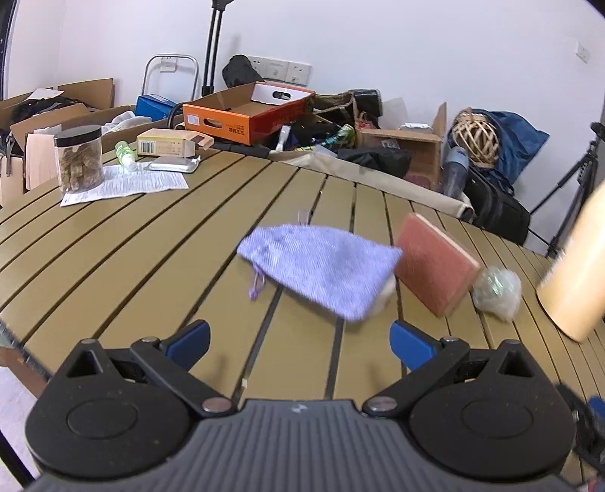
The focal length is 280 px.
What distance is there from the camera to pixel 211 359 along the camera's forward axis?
187 mm

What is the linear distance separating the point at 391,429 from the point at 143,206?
381 mm

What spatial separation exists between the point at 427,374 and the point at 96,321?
233mm

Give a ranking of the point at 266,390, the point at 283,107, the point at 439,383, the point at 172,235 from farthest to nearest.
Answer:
the point at 283,107 → the point at 172,235 → the point at 266,390 → the point at 439,383

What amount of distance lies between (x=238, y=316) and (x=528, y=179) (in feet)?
4.306

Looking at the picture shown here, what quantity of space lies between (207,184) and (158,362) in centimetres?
38.8

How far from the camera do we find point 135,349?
81 millimetres

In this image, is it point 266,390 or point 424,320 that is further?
point 424,320

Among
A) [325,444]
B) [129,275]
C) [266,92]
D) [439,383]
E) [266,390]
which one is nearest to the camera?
[325,444]

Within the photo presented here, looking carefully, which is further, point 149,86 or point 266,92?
point 149,86

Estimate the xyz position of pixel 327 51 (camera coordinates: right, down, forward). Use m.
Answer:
(0.097, -0.761, 0.868)

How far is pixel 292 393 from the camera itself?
0.178m

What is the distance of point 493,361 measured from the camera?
0.070m

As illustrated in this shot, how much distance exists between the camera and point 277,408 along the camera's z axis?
58 millimetres

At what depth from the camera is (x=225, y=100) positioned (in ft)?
2.436

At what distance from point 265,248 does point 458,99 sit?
104.7 cm

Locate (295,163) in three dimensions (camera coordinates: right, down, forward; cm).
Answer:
(-1.4, -19.3, 58.9)

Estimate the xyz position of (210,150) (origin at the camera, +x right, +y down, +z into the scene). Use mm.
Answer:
(-200, -226, 571)

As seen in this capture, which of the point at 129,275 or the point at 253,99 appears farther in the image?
the point at 253,99

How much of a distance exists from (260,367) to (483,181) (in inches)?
26.31

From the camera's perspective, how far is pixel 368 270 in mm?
247

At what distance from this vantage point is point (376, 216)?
44.6cm

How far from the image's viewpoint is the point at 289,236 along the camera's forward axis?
0.938ft
